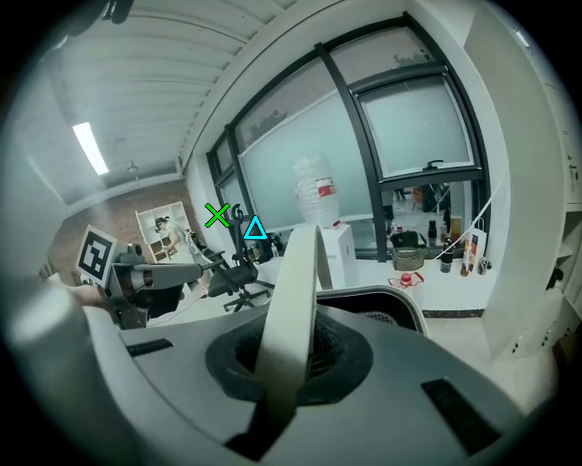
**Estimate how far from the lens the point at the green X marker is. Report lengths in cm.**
265 centimeters

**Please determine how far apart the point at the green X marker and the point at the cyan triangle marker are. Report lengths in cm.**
113 centimeters

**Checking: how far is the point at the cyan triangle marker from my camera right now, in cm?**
217 centimeters

